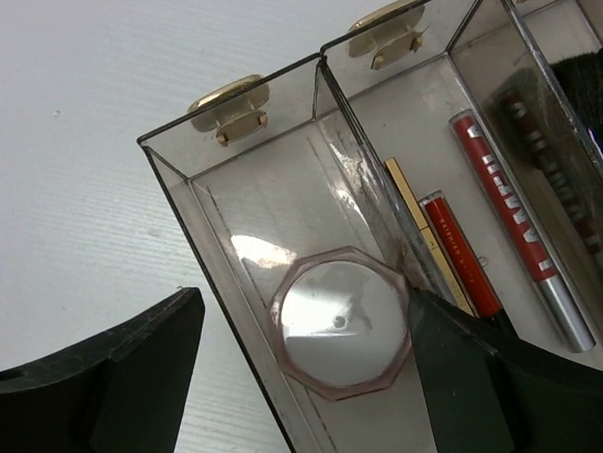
the depth at the surface at (x=144, y=404) (centimeters)? Digits only.
9.8

Tell me the distance from the camera to the surface at (x=98, y=289). Measure in centimeters. Digits only.
22.2

how far between the surface at (x=421, y=191) and the surface at (x=387, y=416)
Measure in centimeters. Digits only.
11.6

What depth would a depth sensor at the camera report for the surface at (x=525, y=229) (centimeters)? Digits only.
20.9

Is the surface at (x=539, y=388) located more distant from the camera compared to the surface at (x=387, y=416)? (yes/no)
no

